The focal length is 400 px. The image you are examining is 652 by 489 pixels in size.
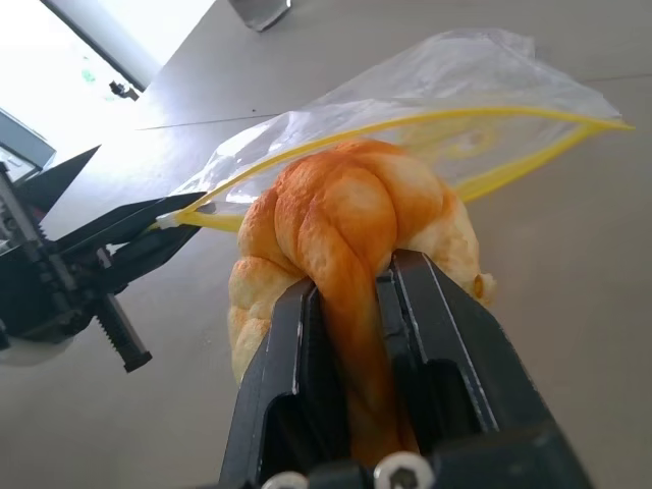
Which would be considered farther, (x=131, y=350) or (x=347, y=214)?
(x=131, y=350)

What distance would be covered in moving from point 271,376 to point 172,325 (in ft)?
0.828

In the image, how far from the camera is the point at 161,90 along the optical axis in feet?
2.103

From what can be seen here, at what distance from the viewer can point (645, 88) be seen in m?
0.182

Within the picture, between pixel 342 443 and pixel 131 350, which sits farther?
pixel 131 350

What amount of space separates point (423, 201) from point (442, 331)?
37 mm

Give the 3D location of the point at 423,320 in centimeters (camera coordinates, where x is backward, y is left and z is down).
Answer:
(-6.4, -1.6, 1.2)

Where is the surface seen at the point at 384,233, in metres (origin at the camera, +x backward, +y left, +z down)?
(-0.083, -0.013, -0.002)

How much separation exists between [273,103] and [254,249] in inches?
12.56

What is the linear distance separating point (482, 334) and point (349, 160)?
0.162ft

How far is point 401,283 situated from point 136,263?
15.4 cm

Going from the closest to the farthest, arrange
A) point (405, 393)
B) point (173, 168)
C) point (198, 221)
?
point (405, 393), point (198, 221), point (173, 168)

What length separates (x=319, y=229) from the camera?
8.2 centimetres

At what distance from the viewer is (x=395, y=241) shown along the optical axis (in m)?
0.089

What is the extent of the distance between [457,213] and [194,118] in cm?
46.1

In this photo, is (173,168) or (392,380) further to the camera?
(173,168)

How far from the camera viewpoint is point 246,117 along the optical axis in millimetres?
410

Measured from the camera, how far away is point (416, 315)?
0.213 feet

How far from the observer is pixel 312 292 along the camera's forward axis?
7.9 centimetres

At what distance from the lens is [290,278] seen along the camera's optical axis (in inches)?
3.72

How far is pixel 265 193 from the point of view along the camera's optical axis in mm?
107

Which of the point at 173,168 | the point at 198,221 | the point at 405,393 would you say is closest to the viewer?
the point at 405,393

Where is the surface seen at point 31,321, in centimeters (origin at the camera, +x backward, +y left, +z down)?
(-17.1, 12.6, 3.4)
